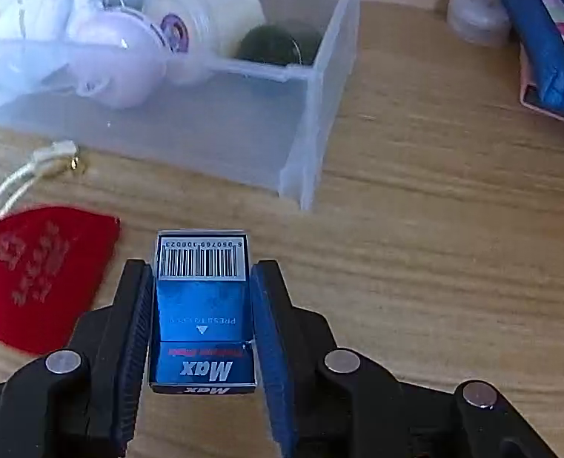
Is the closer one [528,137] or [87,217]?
[87,217]

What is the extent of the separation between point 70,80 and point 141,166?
0.062 m

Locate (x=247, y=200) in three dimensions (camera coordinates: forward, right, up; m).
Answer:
(0.233, -0.017, 0.015)

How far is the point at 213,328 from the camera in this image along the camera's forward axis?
0.110 meters

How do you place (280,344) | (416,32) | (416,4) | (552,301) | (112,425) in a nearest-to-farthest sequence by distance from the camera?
(112,425) → (280,344) → (552,301) → (416,32) → (416,4)

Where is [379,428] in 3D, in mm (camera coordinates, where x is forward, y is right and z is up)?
(65, 16, -31)

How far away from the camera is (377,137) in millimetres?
268

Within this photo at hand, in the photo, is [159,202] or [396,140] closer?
[159,202]

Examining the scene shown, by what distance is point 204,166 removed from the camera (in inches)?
9.34

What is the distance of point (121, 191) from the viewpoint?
0.232 meters

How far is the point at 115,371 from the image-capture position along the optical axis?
0.073 meters

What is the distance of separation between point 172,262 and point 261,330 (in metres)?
0.035

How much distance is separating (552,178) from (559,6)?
13.8cm

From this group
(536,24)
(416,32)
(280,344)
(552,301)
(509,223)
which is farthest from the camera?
(416,32)

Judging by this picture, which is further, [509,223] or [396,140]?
[396,140]

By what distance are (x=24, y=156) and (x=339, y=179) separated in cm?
19.1

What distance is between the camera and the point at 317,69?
172 millimetres

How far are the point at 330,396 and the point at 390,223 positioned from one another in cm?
15.9

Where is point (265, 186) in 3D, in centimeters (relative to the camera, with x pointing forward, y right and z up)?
(23.4, -0.8, 2.2)

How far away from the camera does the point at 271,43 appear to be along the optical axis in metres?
0.237

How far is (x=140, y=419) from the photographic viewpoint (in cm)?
15.7

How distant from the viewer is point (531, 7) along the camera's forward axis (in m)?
0.281

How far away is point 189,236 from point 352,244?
0.354ft
